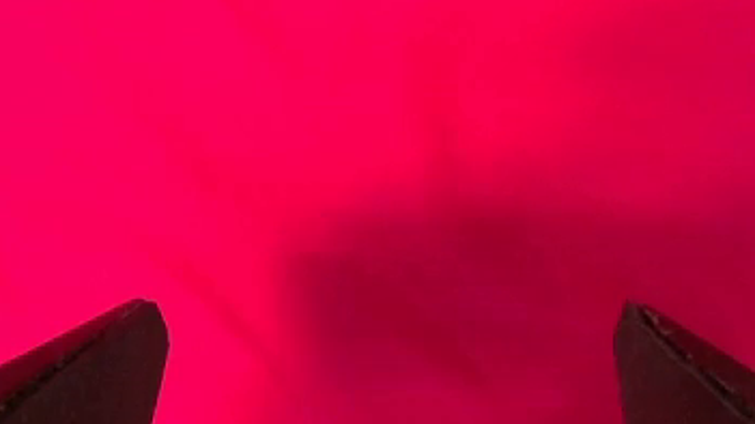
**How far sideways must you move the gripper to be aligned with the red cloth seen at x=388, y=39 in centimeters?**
0.2 centimetres left

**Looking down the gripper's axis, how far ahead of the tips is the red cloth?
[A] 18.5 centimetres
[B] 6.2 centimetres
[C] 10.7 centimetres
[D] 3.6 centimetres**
[B] 6.2 centimetres

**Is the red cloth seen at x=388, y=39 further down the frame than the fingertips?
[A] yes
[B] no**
[B] no

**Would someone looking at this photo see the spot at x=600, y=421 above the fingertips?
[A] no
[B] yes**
[A] no

